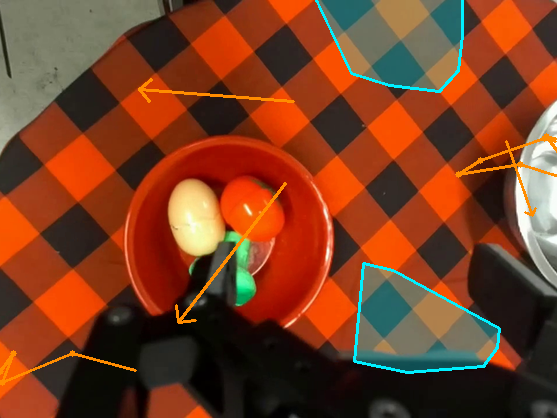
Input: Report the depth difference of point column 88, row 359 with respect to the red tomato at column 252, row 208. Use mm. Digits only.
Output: -243
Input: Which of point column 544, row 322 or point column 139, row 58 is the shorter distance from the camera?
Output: point column 544, row 322
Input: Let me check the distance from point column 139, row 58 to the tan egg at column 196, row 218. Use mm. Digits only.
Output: 155
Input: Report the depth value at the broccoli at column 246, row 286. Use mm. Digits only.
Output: 343
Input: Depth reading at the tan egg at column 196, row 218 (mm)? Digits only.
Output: 338
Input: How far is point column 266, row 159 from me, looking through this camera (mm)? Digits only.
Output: 346
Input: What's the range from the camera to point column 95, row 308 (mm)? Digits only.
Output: 371
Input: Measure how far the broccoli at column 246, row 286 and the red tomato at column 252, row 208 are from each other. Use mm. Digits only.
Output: 65
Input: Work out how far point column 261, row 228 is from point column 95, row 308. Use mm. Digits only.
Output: 166
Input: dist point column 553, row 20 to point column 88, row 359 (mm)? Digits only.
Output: 527
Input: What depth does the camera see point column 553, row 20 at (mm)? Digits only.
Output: 442
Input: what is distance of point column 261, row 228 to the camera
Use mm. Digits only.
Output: 340
